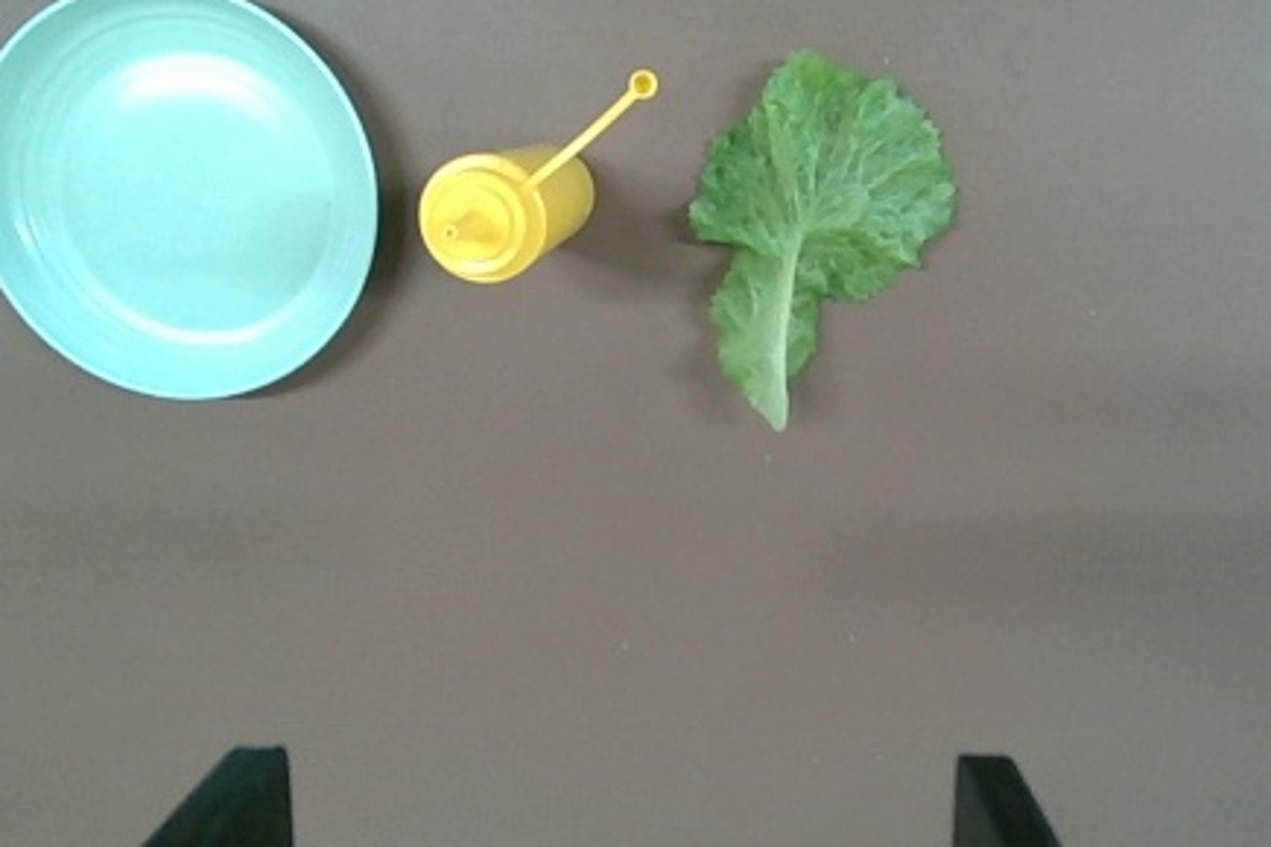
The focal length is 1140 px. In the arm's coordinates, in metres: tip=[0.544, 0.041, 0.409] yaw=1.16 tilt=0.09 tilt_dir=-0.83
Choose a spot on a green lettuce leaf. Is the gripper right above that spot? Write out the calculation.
Green lettuce leaf: pixel (828, 191)
Going straight down, the gripper lands at: (708, 329)
Offset right in the picture: about 0.057 m
Offset up in the picture: about 0.069 m
Picture right, in the arm's axes = (cos(yaw), sin(yaw)) = (cos(1.16), sin(1.16)) = (0.399, 0.917)
Picture up, in the arm's axes = (-sin(yaw), cos(yaw)) = (-0.917, 0.399)
Move = offset right * picture right + offset up * picture up = 0.057 * (0.399, 0.917) + 0.069 * (-0.917, 0.399) = (-0.041, 0.080) m
Goal = tip + move = (0.544, 0.041) + (-0.041, 0.080) = (0.503, 0.121) m
Length of the move = sqrt((-0.041)^2 + 0.080^2) = 0.090 m
Lined up (within 0.02 m)? 0.090 >= 0.02, so no
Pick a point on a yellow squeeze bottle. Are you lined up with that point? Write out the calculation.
Yellow squeeze bottle: pixel (498, 211)
Going straight down, the gripper lands at: (708, 329)
Offset right in the picture: about -0.071 m
Offset up in the picture: about 0.067 m
Picture right, in the arm's axes = (cos(yaw), sin(yaw)) = (cos(1.16), sin(1.16)) = (0.399, 0.917)
Picture up, in the arm's axes = (-sin(yaw), cos(yaw)) = (-0.917, 0.399)
Move = offset right * picture right + offset up * picture up = -0.071 * (0.399, 0.917) + 0.067 * (-0.917, 0.399) = (-0.090, -0.038) m
Goal = tip + move = (0.544, 0.041) + (-0.090, -0.038) = (0.454, 0.003) m
Length of the move = sqrt((-0.090)^2 + (-0.038)^2) = 0.098 m
Lined up (within 0.02 m)? 0.098 >= 0.02, so no
